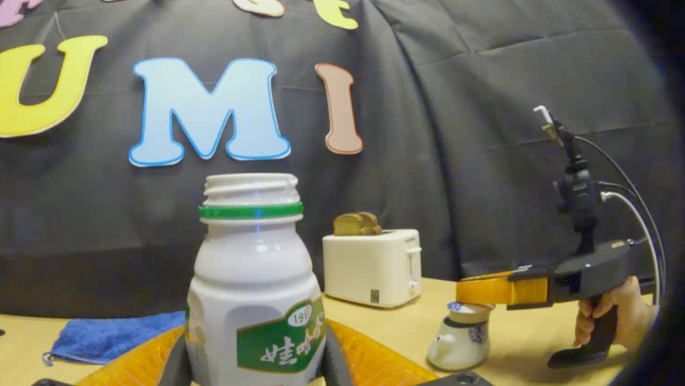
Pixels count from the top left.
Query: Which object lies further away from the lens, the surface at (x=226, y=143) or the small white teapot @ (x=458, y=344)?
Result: the surface at (x=226, y=143)
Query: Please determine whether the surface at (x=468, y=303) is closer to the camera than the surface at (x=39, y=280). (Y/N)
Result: Y
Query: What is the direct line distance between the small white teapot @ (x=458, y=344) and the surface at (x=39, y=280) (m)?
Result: 0.78m
